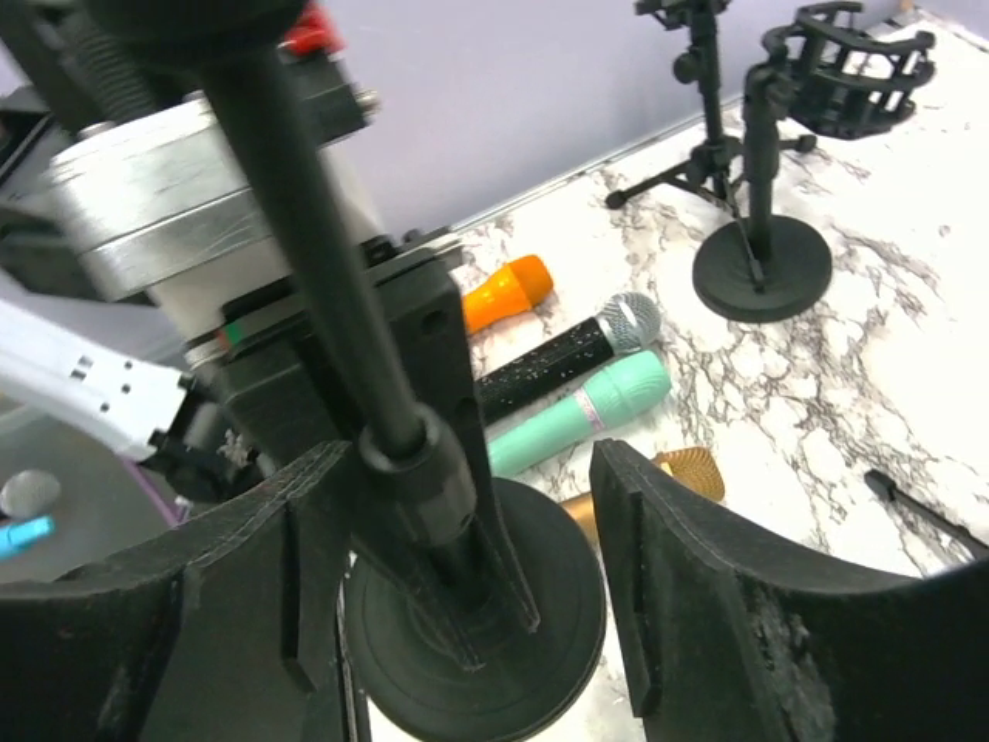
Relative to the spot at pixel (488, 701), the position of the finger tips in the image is higher.
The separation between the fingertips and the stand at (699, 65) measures 42.2 cm.
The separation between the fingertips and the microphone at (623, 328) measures 35.6 cm.
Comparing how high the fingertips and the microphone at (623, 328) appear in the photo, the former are lower.
